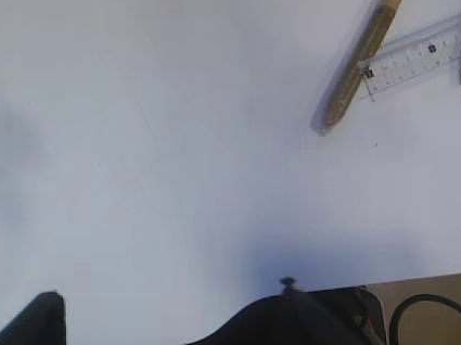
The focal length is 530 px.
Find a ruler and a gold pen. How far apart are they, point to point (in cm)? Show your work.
Ruler: pixel (414, 59), depth: about 38.4 cm
Gold pen: pixel (347, 86), depth: about 36.7 cm
Gap across the image: about 5.8 cm
Depth gap = 38.4 - 36.7 = 1.7 cm
Distance = sqrt(gap across the image^2 + depth gap^2) = sqrt(5.8^2 + 1.7^2) = 6.0 cm
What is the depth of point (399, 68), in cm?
38.2
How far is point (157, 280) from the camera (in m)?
0.357
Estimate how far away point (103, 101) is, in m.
0.353
